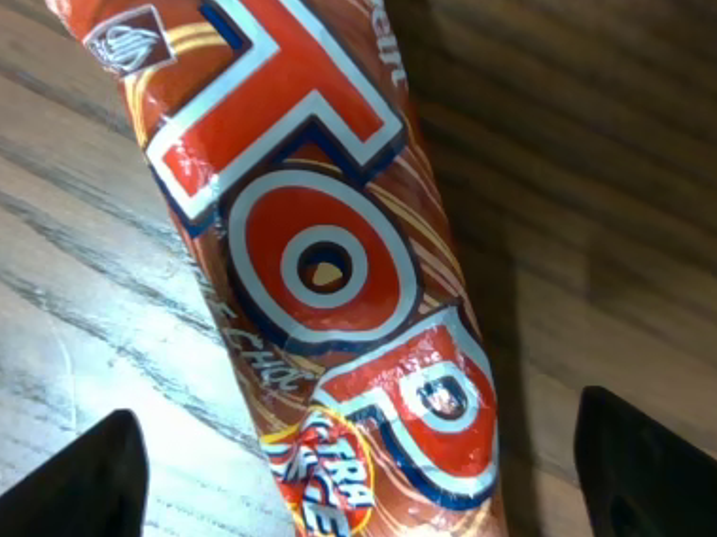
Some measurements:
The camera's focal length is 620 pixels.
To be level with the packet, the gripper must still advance 2.0 cm.
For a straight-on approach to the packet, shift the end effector 1.6 cm to the left and 6.3 cm up.
